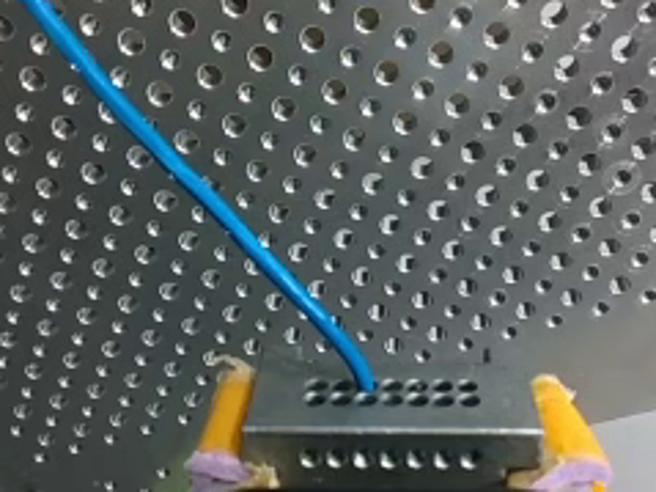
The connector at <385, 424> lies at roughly 4.6 inches from the camera.
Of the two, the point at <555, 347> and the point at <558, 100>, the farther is the point at <555, 347>.
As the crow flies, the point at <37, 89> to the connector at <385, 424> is 9.4 inches.
